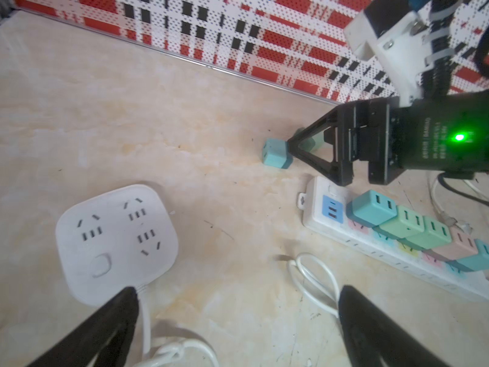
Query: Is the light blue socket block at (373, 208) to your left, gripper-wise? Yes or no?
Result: no
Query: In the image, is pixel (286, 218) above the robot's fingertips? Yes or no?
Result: yes
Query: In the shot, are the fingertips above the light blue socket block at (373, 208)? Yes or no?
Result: no
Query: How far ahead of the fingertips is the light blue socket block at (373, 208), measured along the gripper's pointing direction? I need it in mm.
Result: 161 mm
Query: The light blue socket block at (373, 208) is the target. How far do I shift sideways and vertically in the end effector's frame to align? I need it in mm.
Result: right: 178 mm / down: 62 mm
